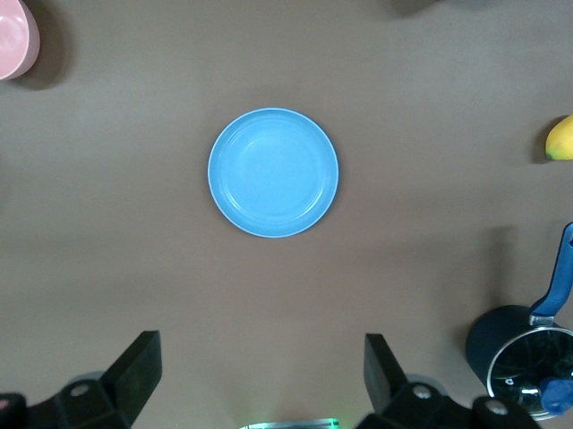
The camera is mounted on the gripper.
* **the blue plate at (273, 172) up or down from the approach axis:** Up.
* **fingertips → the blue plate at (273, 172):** 40.5 centimeters.
